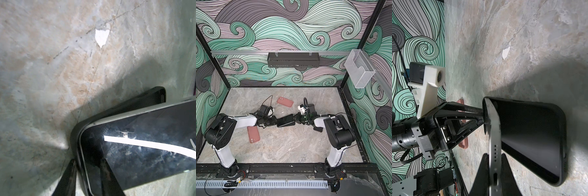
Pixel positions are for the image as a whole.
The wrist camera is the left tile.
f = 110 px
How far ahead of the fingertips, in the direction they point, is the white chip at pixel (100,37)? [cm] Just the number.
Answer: 5.9
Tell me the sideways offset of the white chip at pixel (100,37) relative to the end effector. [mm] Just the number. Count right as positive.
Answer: 15
